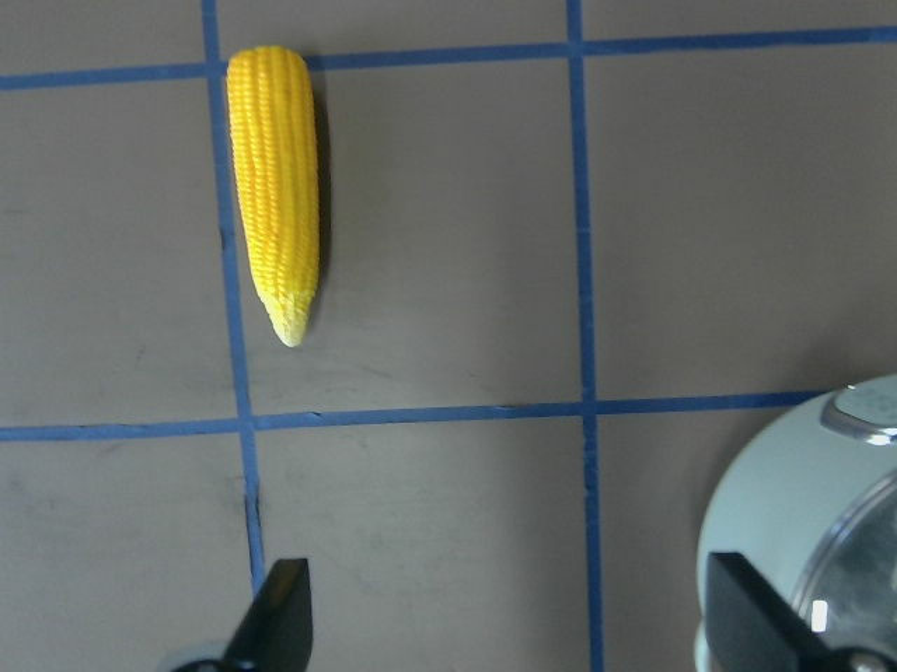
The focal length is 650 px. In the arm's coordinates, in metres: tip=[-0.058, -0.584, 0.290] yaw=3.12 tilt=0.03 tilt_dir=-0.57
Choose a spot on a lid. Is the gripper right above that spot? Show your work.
Lid: at (851, 602)
Where the gripper would land: (482, 384)
Error right in the picture ≈ 0.230 m
Error up in the picture ≈ -0.134 m
Picture right, in the arm's axes = (cos(yaw), sin(yaw)) = (cos(3.12), sin(3.12)) = (-1.000, 0.022)
Picture up, in the arm's axes = (-sin(yaw), cos(yaw)) = (-0.022, -1.000)
Move = error right * picture right + error up * picture up = 0.230 * (-1.000, 0.022) + (-0.134) * (-0.022, -1.000) = (-0.227, 0.139) m
Goal = tip + move = (-0.058, -0.584) + (-0.227, 0.139) = (-0.285, -0.445) m
Distance to move = sqrt((-0.227)^2 + 0.139^2) = 0.266 m
Lined up (within 0.02 m)? 0.266 >= 0.02, so no
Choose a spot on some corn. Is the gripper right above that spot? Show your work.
Corn: at (269, 84)
Where the gripper would land: (482, 384)
Error right in the picture ≈ -0.126 m
Error up in the picture ≈ 0.190 m
Picture right, in the arm's axes = (cos(yaw), sin(yaw)) = (cos(3.12), sin(3.12)) = (-1.000, 0.022)
Picture up, in the arm's axes = (-sin(yaw), cos(yaw)) = (-0.022, -1.000)
Move = error right * picture right + error up * picture up = -0.126 * (-1.000, 0.022) + 0.190 * (-0.022, -1.000) = (0.122, -0.193) m
Goal = tip + move = (-0.058, -0.584) + (0.122, -0.193) = (0.064, -0.777) m
Distance to move = sqrt(0.122^2 + (-0.193)^2) = 0.228 m
Lined up (within 0.02 m)? 0.228 >= 0.02, so no
